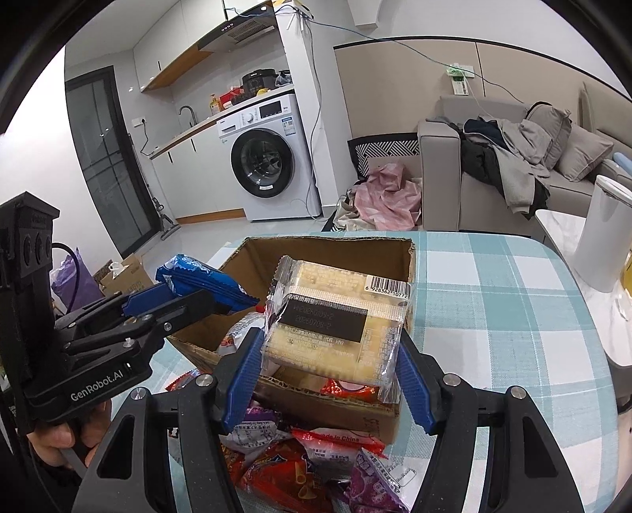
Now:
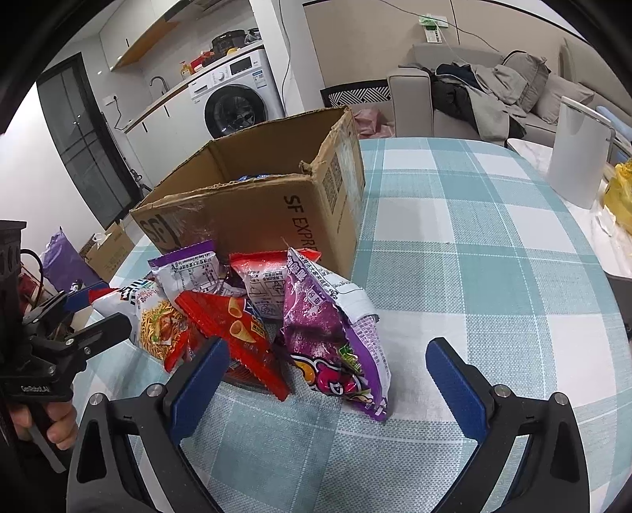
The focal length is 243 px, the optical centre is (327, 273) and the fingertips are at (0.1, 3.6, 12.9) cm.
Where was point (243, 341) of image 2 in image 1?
[308, 499]
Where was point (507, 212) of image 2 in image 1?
[541, 341]
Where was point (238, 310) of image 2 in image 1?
[303, 475]
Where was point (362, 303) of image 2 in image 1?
[416, 491]
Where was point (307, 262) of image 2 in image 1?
[375, 461]
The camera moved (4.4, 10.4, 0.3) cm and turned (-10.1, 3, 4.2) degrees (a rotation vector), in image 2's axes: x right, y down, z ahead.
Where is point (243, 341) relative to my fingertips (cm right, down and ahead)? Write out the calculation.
Same point in image 1: (308, 499)
Lens distortion: too large to triangulate
Depth ≈ 14.6 cm
Right of the camera ≈ -5.4 cm
Down from the camera ≈ 4.4 cm
Offset = (right, down, depth) - fingertips = (-5.4, 4.4, 14.6) - (0.1, 3.6, 12.9) = (-5.5, 0.8, 1.7) cm
Between the fingers? no
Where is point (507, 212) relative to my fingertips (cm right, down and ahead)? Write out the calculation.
Same point in image 1: (541, 341)
Lens distortion: too large to triangulate
Depth ≈ 23.1 cm
Right of the camera ≈ 22.1 cm
Down from the camera ≈ -7.5 cm
Offset = (right, down, depth) - fingertips = (22.1, -7.5, 23.1) - (0.1, 3.6, 12.9) = (22.0, -11.1, 10.2) cm
Between the fingers? no
